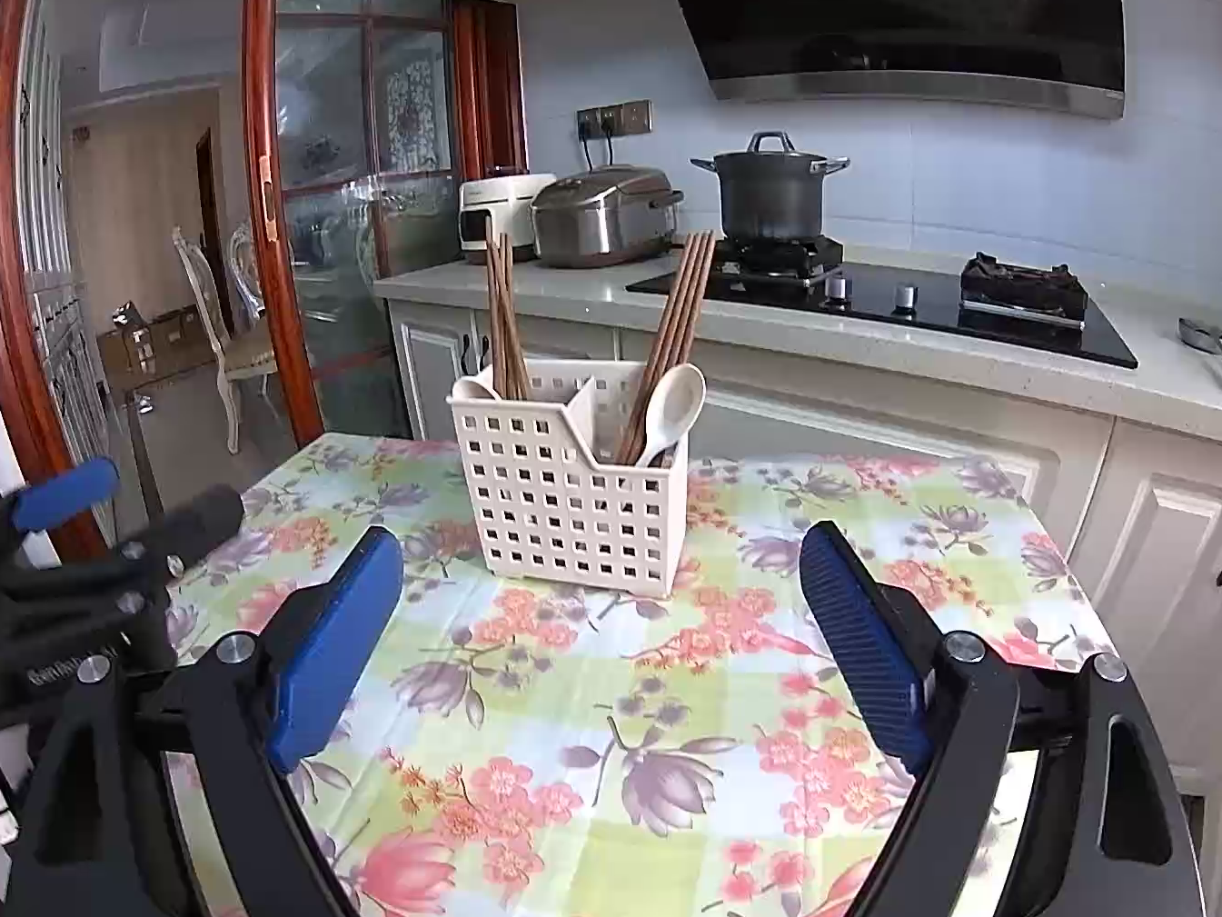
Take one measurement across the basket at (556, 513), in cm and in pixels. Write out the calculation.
Physical size ≈ 16.1 cm
Edges: (561, 581), (572, 359)
Size in the image = √((572 - 561)² + (581 - 359)²) = 222 px
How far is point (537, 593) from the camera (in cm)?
38.6
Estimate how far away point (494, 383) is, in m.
0.41
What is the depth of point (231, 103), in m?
3.66
